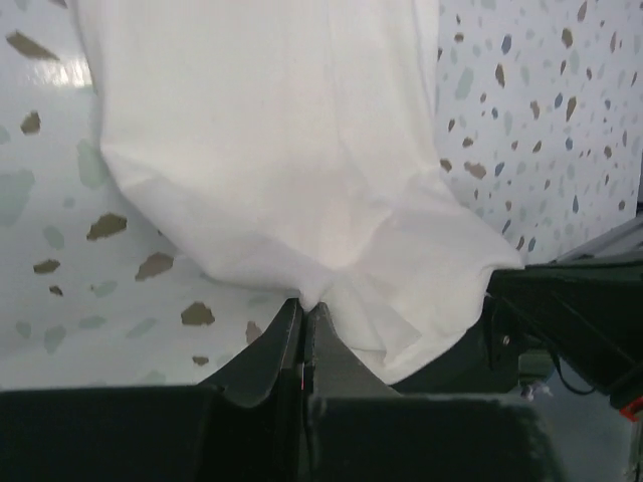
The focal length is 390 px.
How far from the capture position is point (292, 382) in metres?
0.080

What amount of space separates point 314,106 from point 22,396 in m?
0.226

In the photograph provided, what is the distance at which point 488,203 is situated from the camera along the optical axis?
355 millimetres

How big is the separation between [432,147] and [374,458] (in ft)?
0.939

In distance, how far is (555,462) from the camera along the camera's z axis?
0.031m

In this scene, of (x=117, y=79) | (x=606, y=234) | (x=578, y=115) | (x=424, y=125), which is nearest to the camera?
(x=117, y=79)

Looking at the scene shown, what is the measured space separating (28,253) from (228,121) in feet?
0.376

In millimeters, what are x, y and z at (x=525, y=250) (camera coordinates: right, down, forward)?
(205, 7, 403)

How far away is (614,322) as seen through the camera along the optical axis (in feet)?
0.634

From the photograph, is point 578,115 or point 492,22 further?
point 578,115

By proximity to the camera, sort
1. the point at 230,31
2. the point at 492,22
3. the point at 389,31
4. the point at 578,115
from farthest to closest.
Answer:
the point at 578,115
the point at 492,22
the point at 389,31
the point at 230,31

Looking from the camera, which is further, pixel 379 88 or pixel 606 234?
pixel 606 234

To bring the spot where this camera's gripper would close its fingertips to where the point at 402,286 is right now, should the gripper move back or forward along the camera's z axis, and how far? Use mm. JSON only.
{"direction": "forward", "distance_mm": 81}

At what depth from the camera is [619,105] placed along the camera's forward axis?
45.5 cm

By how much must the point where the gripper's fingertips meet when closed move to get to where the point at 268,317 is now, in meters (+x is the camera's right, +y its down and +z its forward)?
(-0.030, 0.023, 0.104)

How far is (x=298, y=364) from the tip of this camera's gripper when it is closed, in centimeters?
6.0

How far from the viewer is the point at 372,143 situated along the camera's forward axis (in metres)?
0.266

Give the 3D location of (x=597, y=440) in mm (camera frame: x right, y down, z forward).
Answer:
(420, 306, 603)

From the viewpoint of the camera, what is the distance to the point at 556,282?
20.7cm

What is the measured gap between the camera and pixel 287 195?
236 millimetres

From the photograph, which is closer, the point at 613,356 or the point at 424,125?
the point at 613,356

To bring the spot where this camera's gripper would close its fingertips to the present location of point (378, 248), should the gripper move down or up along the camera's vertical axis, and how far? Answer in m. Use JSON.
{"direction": "up", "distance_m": 0.022}

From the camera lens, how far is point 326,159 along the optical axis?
246 millimetres

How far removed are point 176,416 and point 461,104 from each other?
329 mm

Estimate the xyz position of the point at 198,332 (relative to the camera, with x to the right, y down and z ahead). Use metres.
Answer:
(-0.076, 0.052, 0.228)

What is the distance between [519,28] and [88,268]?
37.3 cm

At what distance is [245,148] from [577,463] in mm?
661
